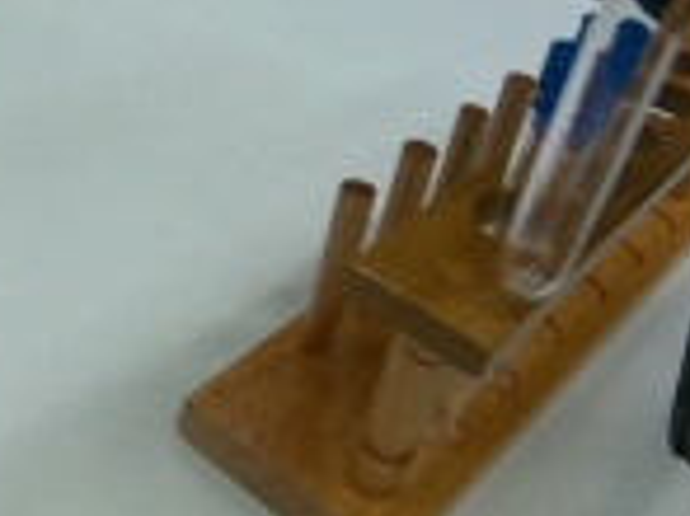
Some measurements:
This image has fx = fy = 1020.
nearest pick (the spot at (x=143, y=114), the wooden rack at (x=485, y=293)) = wooden rack at (x=485, y=293)
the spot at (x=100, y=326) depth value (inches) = 12.2
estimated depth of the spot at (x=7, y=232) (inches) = 13.1
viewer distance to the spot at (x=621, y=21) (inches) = 7.3
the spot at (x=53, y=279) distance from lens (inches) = 12.6
